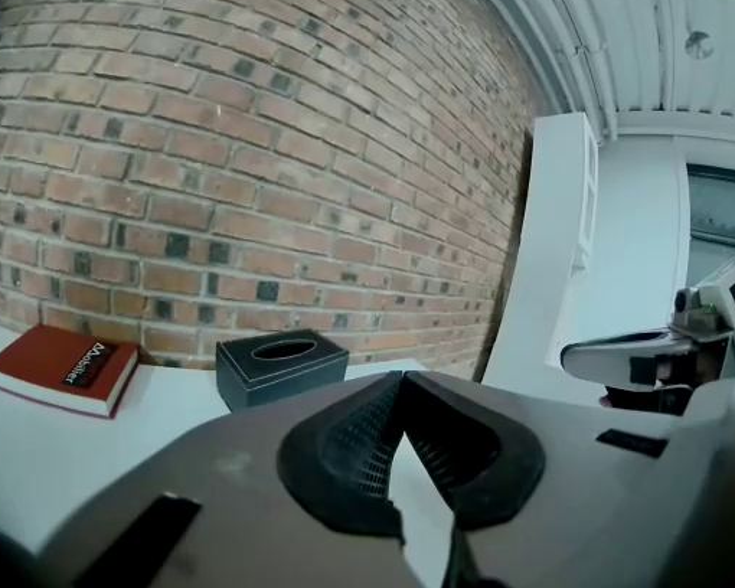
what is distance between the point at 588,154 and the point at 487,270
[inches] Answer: 29.2 in or so.
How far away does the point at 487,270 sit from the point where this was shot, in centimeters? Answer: Somewhere near 82.6 cm.
